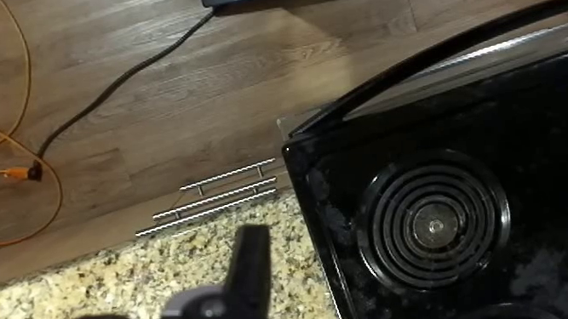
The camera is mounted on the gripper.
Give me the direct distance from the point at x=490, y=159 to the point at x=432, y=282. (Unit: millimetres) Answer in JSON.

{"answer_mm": 156}

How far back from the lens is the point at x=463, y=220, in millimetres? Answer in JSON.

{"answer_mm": 697}

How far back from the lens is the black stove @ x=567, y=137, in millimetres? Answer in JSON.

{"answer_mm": 695}

